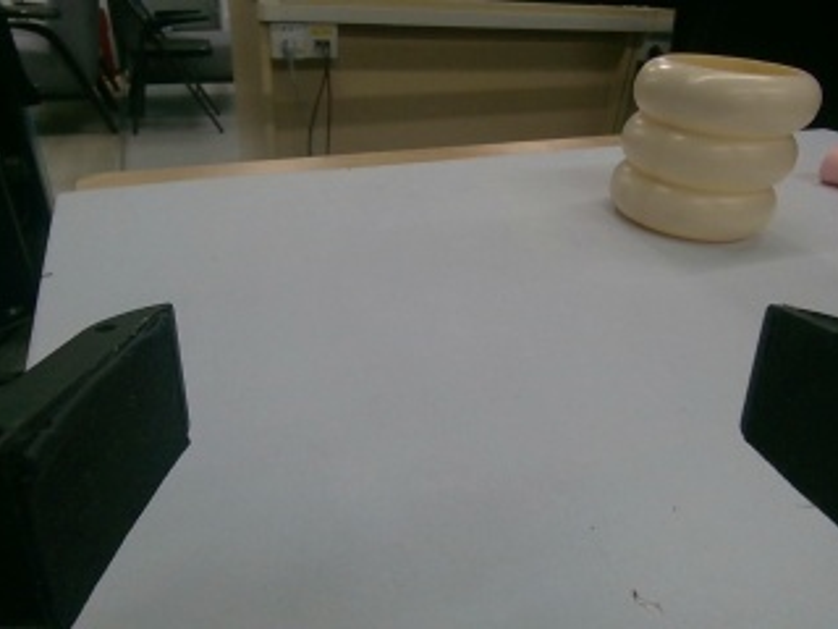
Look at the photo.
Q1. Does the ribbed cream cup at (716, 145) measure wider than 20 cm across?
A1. no

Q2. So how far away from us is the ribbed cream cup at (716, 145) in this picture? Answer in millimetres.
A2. around 329 mm

